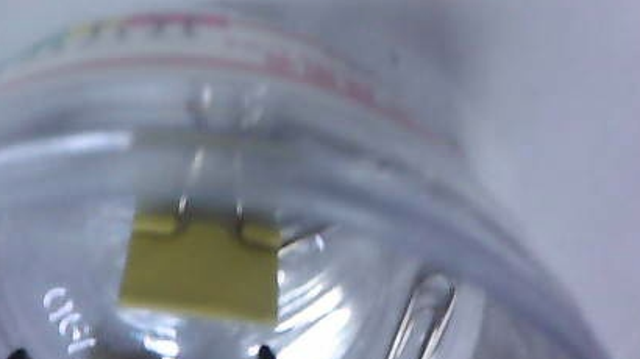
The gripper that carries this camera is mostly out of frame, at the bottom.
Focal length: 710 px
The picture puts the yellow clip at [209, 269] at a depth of 115 mm.
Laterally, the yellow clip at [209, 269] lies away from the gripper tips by 7 mm to the right.
